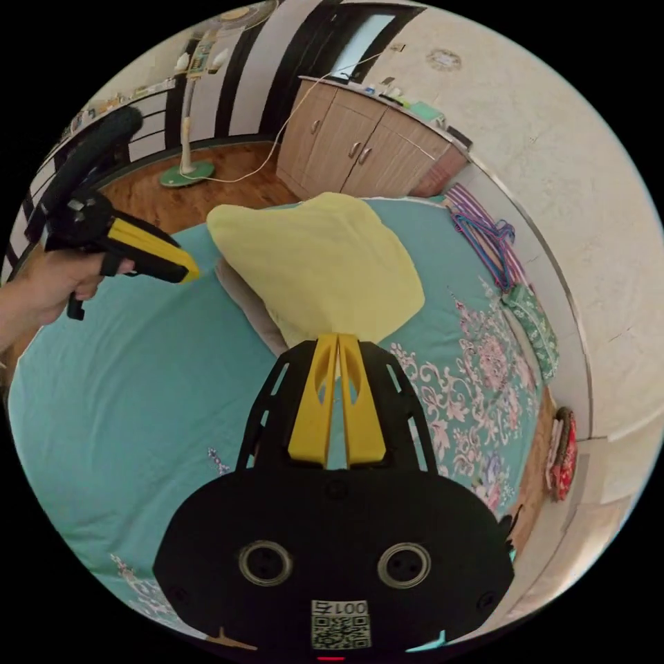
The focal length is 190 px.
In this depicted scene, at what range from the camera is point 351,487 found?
45 mm

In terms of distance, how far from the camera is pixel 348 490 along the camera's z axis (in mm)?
44

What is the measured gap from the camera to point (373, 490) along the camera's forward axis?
0.044 meters

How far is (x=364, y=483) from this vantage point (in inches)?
1.79

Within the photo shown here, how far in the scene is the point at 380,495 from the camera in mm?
42

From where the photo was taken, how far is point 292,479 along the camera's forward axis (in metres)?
0.047
